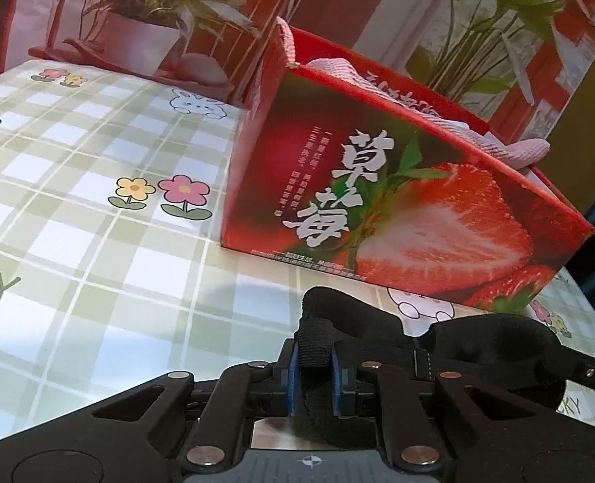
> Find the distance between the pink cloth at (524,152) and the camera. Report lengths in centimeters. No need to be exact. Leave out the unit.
33
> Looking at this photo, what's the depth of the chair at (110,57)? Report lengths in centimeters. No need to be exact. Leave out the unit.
48
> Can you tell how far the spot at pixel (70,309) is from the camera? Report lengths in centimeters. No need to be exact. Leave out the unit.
16
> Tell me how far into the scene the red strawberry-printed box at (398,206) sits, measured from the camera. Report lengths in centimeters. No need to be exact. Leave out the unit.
22
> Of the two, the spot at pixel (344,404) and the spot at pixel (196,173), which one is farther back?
spot at pixel (196,173)
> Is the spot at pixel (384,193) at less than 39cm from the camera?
Yes
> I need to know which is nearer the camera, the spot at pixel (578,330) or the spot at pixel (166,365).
spot at pixel (166,365)
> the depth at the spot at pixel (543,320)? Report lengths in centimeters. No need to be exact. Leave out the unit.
35
